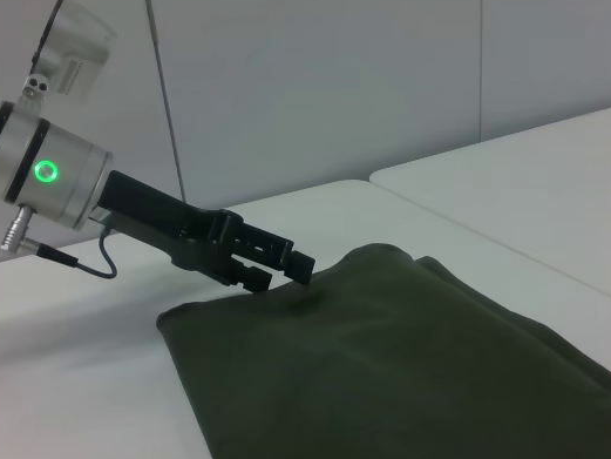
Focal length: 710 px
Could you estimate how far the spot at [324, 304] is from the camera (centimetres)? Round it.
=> approximately 53cm
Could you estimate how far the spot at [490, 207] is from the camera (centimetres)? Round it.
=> approximately 69cm
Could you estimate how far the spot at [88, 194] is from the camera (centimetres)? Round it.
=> approximately 45cm
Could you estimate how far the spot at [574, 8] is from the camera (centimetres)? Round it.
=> approximately 90cm
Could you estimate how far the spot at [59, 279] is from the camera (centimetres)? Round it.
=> approximately 64cm
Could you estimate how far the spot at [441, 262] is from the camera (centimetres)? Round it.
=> approximately 59cm
